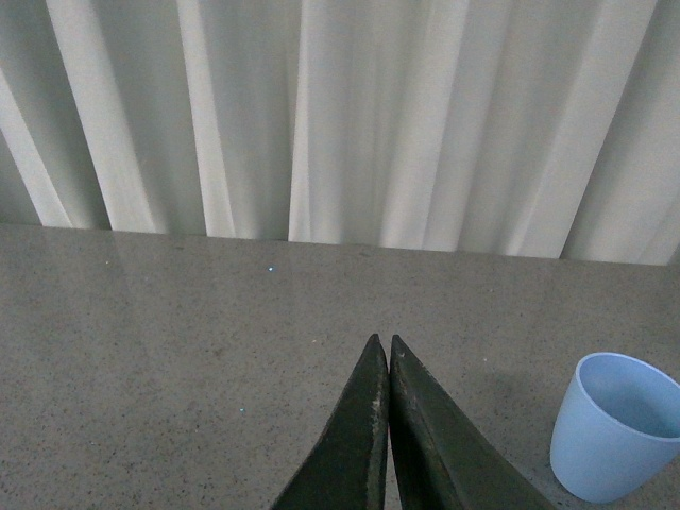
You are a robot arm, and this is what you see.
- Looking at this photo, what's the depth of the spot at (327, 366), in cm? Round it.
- 45 cm
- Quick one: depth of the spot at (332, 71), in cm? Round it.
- 51 cm
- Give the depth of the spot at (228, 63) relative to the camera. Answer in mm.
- 521 mm
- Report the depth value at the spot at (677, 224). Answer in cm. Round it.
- 62 cm
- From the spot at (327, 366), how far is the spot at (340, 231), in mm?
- 268 mm
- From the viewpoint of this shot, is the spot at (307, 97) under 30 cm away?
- no
